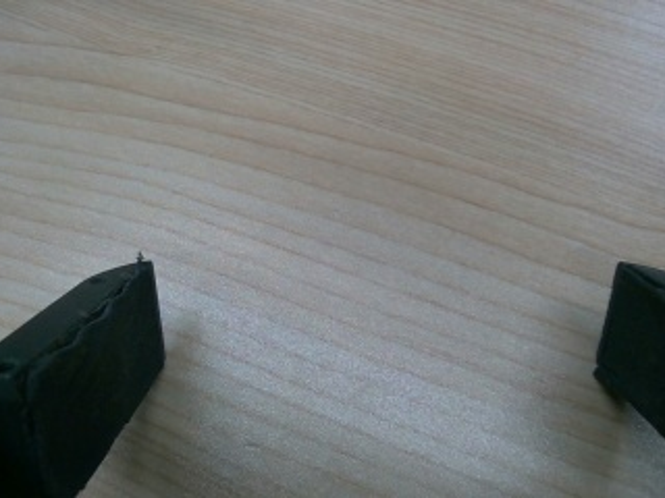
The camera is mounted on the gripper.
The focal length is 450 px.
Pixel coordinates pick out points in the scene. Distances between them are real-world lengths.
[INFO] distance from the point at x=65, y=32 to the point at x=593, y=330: 17.4 cm
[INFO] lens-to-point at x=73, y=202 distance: 11.6 cm
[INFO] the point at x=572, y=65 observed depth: 13.4 cm
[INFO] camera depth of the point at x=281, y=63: 13.7 cm
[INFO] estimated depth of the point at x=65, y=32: 14.5 cm
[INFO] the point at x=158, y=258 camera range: 10.9 cm
